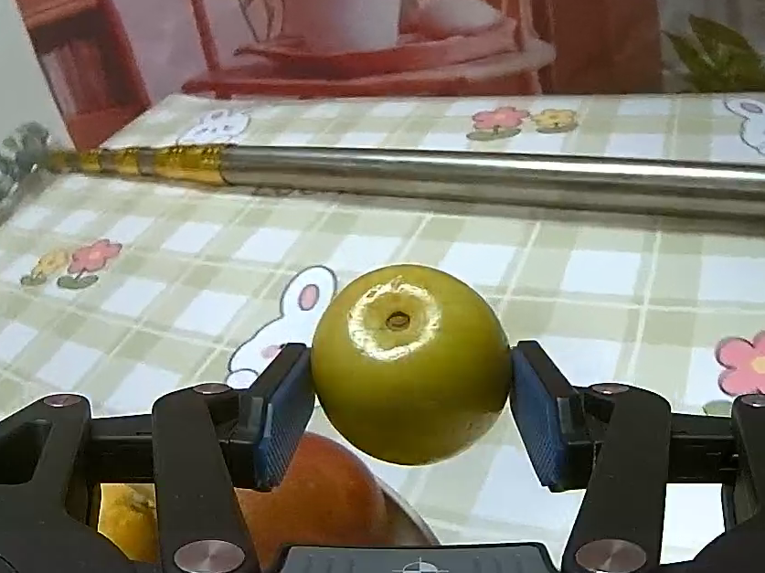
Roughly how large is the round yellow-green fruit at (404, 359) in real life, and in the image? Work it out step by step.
Physical span ≈ 4.1 cm
Endpoints: (343, 289), (476, 440)
Span in pixels = √((476 - 343)² + (440 - 289)²) = 201 px
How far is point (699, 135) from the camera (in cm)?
41.5
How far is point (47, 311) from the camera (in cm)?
39.7
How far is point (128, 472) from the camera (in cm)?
8.5
